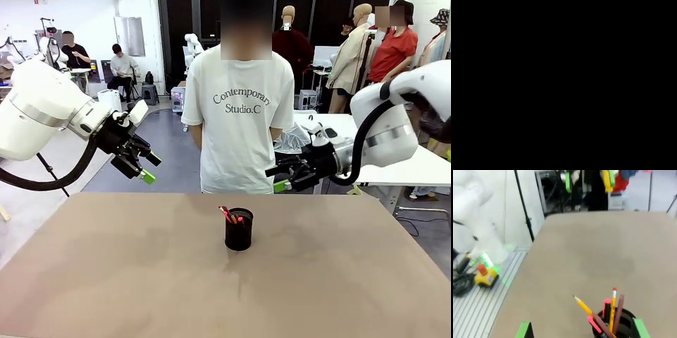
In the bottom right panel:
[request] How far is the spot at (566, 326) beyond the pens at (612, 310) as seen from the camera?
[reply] 109 millimeters
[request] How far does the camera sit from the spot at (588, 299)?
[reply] 473 millimeters
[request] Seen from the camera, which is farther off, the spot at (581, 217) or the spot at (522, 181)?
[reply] The spot at (522, 181)
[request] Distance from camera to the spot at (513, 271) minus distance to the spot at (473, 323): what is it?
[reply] 193 millimeters
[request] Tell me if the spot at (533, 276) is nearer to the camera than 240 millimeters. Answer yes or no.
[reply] No
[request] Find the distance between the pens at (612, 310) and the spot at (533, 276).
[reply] 328 millimeters
